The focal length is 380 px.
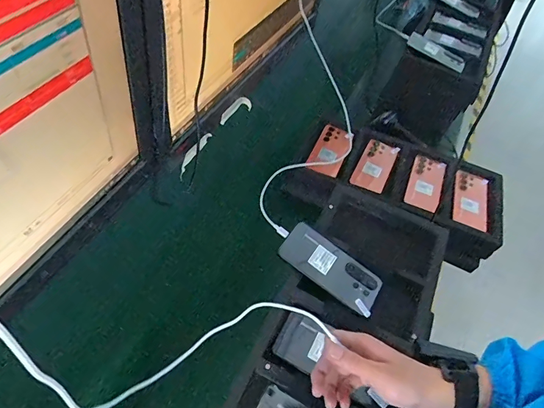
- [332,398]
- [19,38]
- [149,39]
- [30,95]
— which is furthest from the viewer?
[332,398]

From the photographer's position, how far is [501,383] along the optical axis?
1.237ft

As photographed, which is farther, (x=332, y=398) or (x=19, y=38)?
(x=332, y=398)

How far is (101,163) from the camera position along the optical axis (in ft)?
1.013

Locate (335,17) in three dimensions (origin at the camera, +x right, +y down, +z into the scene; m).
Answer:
(0.164, -0.480, 0.980)

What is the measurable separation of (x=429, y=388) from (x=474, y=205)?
0.575m

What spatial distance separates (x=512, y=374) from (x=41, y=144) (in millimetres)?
453

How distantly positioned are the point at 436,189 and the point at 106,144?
29.84 inches

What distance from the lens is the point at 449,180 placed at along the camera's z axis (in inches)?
34.79

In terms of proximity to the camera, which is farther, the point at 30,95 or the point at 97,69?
the point at 97,69

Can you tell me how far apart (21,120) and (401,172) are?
0.823 m

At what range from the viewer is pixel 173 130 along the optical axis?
36.6 cm

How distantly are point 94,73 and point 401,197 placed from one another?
723 millimetres

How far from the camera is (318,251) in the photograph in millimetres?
623

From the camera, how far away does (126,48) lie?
26.5cm

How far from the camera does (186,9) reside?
0.301 m

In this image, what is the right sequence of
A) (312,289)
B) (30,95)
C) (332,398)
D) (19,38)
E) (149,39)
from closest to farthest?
(19,38) → (30,95) → (149,39) → (332,398) → (312,289)

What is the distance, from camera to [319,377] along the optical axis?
0.432 m

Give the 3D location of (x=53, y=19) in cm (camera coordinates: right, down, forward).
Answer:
(-11.2, -9.6, 20.2)

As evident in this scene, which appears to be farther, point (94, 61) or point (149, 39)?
point (149, 39)

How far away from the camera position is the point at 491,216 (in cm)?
83.7

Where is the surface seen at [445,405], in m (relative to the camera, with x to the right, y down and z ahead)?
(0.176, 0.203, 0.381)

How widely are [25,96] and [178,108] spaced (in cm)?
16.2
